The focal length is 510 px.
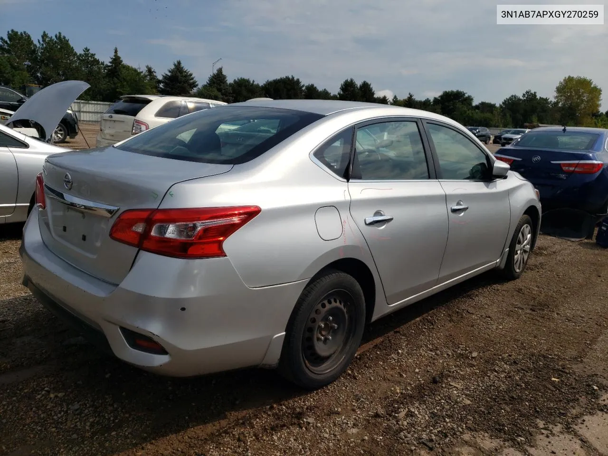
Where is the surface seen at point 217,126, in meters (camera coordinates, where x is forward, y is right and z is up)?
(3.20, -0.55, 0.64)

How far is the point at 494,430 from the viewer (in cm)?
268

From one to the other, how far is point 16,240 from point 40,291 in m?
3.23

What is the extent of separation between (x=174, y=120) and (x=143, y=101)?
25.9 feet

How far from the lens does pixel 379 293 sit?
3.13m

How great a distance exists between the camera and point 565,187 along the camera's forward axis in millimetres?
6973

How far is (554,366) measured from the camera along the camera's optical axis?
11.2 ft

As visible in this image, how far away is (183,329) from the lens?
220cm

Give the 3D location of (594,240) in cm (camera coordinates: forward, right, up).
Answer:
(739, 423, -18)

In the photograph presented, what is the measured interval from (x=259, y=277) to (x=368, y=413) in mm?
1041

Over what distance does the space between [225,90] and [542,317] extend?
66446mm

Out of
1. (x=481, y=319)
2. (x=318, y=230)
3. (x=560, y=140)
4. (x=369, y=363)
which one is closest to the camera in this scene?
(x=318, y=230)

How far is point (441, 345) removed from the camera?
366 centimetres

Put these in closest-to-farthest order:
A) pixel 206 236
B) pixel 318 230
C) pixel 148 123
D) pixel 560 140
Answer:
pixel 206 236 < pixel 318 230 < pixel 560 140 < pixel 148 123

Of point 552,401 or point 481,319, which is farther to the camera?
point 481,319

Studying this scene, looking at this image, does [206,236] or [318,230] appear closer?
[206,236]

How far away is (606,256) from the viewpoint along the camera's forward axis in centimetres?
646

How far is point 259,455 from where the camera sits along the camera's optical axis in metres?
2.37

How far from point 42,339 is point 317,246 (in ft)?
6.48

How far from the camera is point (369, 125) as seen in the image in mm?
3246

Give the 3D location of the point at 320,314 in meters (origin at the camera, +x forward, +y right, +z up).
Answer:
(2.76, 0.09, -0.47)

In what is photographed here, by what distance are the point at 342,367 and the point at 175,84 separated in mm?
67780

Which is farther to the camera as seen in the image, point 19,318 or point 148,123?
point 148,123
